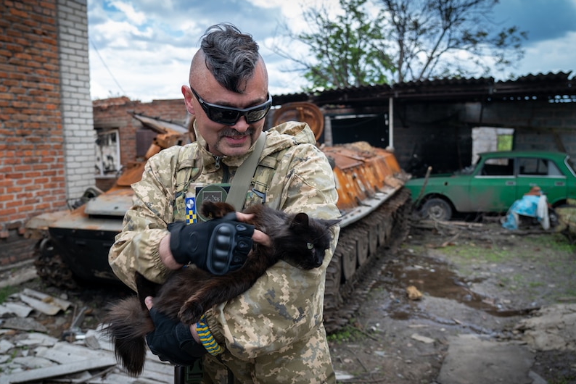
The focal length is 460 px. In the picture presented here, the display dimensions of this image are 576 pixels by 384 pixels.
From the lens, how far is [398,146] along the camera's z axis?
44.5 ft

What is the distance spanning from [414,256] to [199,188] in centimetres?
716

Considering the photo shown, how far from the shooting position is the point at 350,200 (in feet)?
19.7

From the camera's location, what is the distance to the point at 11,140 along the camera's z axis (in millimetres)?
6402

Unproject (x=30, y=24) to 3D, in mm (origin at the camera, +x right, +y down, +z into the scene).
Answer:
(-3741, -2436, 6601)

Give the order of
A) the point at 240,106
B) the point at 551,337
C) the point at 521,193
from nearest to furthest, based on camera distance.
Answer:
the point at 240,106
the point at 551,337
the point at 521,193

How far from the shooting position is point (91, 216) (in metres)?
5.21

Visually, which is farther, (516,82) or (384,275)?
(516,82)

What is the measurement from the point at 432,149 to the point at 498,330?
912cm

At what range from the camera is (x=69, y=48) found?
23.6 ft

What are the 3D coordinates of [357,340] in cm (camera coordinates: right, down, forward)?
(71, 154, 471)

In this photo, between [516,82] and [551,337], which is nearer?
[551,337]

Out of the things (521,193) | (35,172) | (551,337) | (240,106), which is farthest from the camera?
(521,193)

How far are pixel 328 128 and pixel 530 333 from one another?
10477 mm

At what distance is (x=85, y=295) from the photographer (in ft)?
19.0

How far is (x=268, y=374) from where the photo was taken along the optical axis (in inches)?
62.3

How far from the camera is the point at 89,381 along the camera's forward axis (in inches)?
146

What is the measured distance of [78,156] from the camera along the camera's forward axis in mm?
7398

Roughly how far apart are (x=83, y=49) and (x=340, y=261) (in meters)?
5.49

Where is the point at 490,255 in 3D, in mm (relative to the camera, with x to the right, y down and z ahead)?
(3537, 1113, 8067)

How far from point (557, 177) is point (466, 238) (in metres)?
2.35

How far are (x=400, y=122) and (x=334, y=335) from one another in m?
9.85

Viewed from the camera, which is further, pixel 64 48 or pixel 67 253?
pixel 64 48
